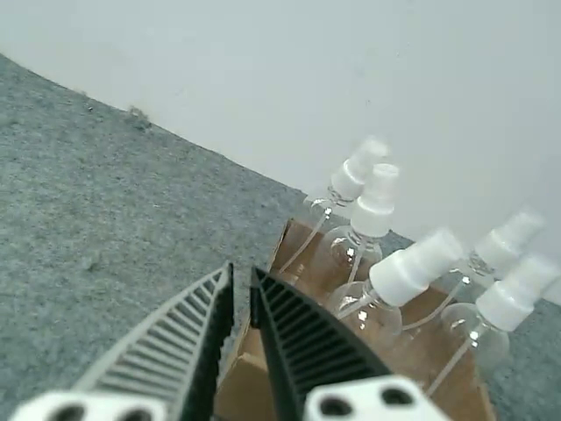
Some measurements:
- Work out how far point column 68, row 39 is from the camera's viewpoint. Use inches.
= 20.6
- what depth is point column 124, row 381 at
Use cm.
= 8.4
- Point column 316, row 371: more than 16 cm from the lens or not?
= No.
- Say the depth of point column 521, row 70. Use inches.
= 16.1
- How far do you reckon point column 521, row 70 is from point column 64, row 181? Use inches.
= 18.6
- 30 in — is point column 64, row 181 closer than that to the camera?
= Yes.
